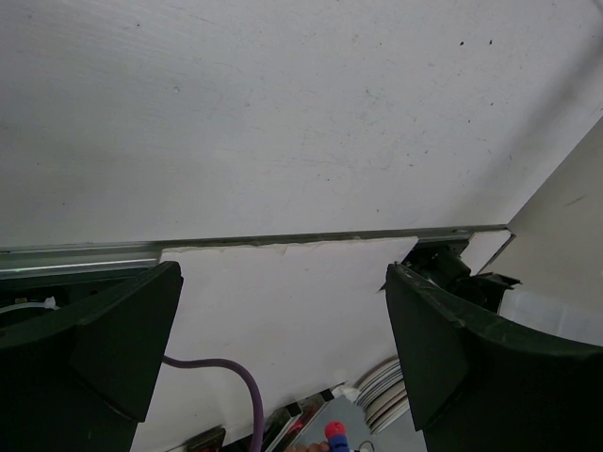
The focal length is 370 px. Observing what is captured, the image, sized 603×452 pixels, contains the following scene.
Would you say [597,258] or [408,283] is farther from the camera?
[597,258]

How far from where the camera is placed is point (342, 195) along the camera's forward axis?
412mm

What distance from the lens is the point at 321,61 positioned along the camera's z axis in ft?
0.927

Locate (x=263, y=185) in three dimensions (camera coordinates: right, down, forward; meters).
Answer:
(-0.028, -0.041, 0.338)

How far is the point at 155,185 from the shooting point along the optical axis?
27.9 cm

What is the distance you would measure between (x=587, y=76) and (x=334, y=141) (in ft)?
1.474

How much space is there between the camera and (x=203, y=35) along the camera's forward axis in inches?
8.92

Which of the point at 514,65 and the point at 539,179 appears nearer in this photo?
the point at 514,65

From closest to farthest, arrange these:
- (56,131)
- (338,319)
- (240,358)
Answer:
(56,131)
(240,358)
(338,319)

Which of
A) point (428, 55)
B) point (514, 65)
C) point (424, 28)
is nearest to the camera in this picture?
point (424, 28)

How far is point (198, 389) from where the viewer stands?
541 mm

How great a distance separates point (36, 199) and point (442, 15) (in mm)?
346

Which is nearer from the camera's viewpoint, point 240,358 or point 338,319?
point 240,358

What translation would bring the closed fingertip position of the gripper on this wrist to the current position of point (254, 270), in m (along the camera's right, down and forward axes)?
(-0.038, 0.029, 0.262)

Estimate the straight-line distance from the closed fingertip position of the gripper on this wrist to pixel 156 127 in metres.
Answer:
0.159

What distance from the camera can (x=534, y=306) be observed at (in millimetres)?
524

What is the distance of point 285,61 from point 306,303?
1.154ft

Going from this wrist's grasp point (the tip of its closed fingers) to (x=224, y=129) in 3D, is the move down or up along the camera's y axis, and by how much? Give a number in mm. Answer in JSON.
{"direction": "up", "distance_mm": 92}

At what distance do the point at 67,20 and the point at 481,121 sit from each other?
446 mm

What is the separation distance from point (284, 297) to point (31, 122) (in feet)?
1.122

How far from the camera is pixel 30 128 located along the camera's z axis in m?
0.211

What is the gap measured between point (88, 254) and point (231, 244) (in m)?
0.128

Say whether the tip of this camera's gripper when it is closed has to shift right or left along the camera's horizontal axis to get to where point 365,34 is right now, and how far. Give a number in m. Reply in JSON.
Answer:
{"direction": "right", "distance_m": 0.061}

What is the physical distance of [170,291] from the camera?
140mm

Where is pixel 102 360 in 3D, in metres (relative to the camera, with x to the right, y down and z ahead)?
(-0.048, 0.033, 0.092)

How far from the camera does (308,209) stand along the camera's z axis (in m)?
0.397

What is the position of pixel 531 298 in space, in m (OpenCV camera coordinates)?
(0.342, 0.100, 0.528)
